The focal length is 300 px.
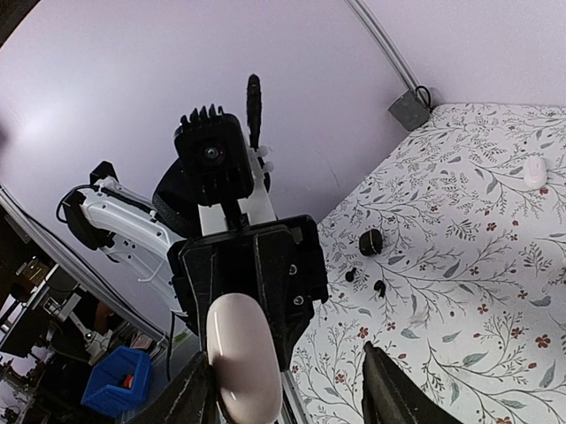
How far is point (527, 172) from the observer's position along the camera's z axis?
1.172ft

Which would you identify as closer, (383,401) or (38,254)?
(383,401)

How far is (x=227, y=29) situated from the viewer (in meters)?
0.62

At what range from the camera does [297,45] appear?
0.68 m

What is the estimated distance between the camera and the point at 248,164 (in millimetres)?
163

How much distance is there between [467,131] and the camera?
1.870 feet

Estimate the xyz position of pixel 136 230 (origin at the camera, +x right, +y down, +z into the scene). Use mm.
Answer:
(-183, 25, 343)

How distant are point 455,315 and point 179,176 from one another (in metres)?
0.36

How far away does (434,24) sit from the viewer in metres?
0.54

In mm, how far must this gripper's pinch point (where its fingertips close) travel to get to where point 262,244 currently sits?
82

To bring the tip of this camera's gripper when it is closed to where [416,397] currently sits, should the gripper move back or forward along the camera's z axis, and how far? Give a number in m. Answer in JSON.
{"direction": "back", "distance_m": 0.033}

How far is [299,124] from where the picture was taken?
73.6 centimetres

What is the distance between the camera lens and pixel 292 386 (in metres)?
0.42

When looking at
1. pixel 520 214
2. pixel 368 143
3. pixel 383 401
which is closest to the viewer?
pixel 383 401

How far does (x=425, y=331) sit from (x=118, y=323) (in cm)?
136.4

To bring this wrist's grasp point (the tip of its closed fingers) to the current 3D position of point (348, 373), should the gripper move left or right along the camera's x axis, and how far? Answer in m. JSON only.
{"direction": "right", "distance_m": 0.087}

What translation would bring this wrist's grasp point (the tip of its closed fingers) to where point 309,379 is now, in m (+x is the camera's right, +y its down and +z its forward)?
(0.037, 0.204, 0.314)

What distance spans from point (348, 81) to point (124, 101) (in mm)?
567

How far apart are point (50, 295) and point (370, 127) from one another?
1.07 metres

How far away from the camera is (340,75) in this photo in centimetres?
72.7

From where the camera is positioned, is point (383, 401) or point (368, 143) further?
point (368, 143)

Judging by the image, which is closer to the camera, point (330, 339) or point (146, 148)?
point (330, 339)

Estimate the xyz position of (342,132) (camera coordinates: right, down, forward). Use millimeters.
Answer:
(154, -207, 771)

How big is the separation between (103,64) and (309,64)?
50.6 centimetres

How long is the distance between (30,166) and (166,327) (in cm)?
58.3

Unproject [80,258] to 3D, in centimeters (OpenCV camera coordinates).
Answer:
(-53.7, 12.7, 66.7)

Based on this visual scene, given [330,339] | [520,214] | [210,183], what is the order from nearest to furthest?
[210,183] → [520,214] → [330,339]
